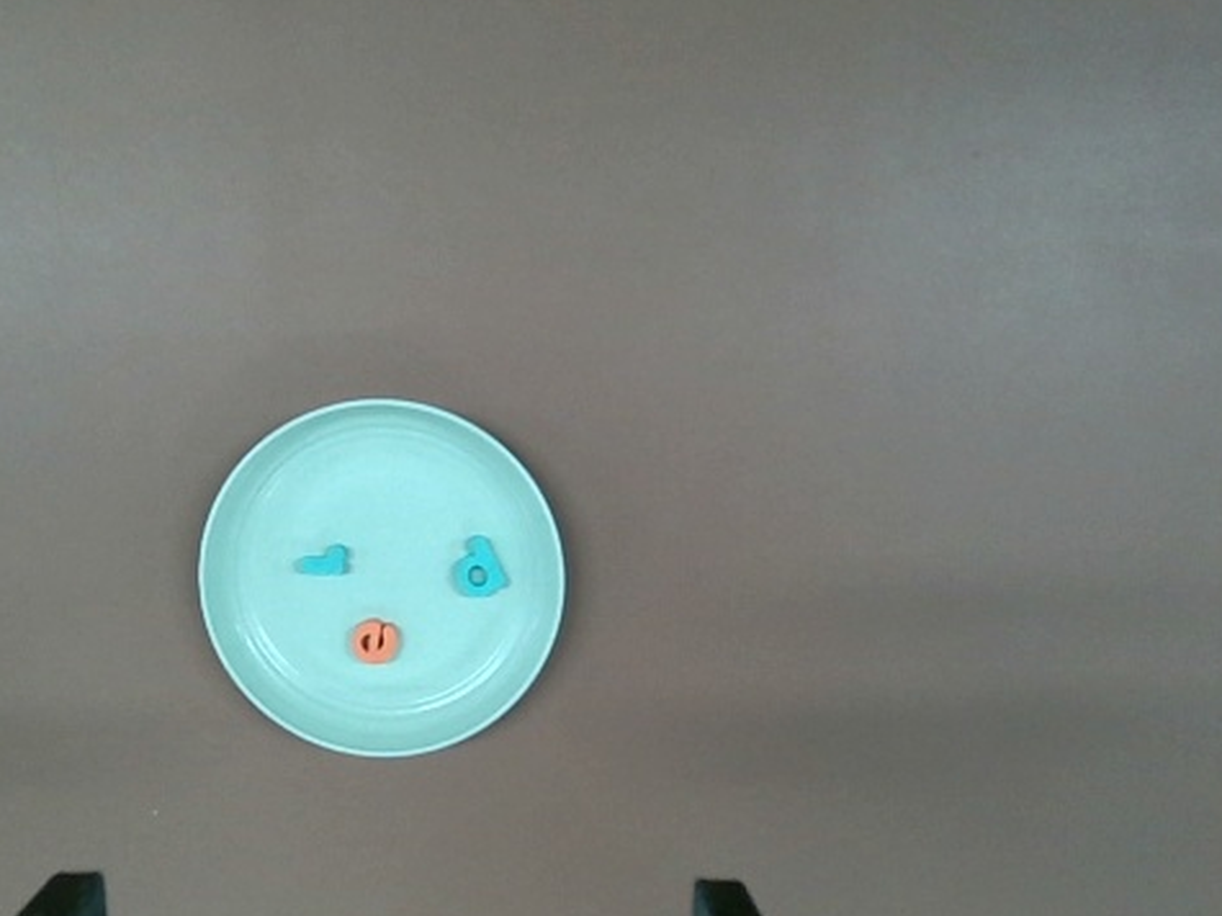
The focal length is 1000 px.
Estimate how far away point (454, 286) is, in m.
0.538
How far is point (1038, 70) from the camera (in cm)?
51.3
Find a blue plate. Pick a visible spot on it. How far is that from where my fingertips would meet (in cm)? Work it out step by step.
Where the fingertips would meet: at (409, 901), depth: about 16.4 cm
Blue plate: at (379, 549), depth: about 55.8 cm
Ahead = object depth - fingertip depth = 55.8 - 16.4 = 39.4 cm
Right of the fingertips: about -4.2 cm
Down from the fingertips: about -5.4 cm
Distance = sqrt(ahead^2 + right^2 + down^2) = sqrt(39.4^2 + (-4.2)^2 + (-5.4)^2) = 40.0 cm
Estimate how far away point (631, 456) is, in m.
0.551
